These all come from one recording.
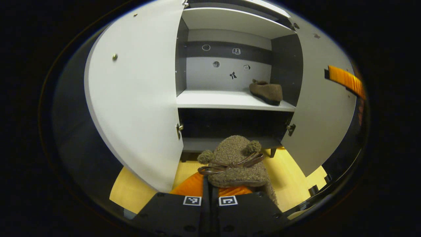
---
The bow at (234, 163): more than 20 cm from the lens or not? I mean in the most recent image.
no
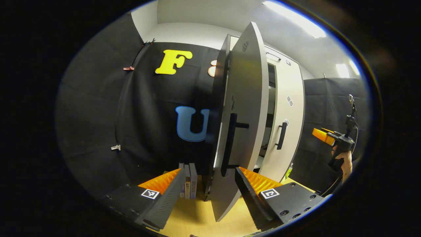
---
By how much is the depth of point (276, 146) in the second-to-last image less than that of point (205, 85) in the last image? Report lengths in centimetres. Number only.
46.4
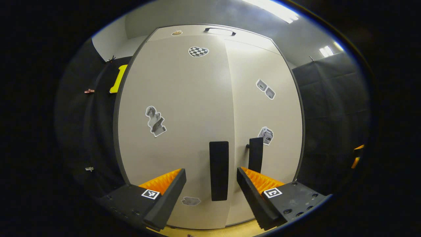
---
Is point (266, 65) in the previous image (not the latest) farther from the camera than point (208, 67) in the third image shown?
no
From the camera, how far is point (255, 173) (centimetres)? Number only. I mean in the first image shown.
9.2
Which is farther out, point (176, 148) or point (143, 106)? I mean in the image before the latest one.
point (176, 148)
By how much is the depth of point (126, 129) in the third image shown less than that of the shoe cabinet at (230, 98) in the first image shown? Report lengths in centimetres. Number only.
20.7
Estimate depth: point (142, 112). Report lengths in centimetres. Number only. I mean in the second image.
69.4
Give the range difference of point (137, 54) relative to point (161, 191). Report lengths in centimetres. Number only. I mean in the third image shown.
12.3
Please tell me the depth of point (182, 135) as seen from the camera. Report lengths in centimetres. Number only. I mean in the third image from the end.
46.3
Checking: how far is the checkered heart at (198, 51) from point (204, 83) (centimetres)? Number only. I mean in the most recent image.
12.0
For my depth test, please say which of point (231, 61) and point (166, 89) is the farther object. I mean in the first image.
point (231, 61)
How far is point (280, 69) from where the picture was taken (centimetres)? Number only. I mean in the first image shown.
38.6
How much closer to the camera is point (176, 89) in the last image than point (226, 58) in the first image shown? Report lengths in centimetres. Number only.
25.9
